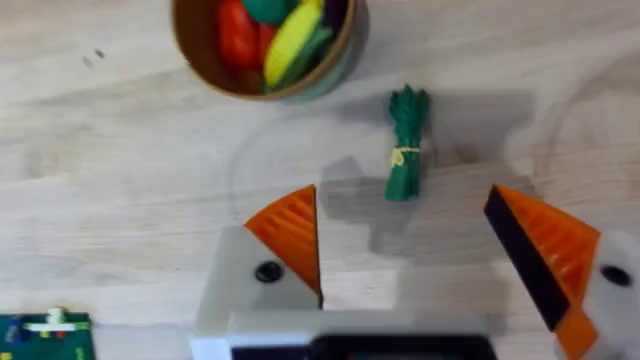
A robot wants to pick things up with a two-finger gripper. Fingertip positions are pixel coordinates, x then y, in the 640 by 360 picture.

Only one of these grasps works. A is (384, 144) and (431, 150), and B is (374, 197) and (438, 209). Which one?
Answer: A

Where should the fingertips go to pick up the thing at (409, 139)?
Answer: [[381, 144], [431, 145]]

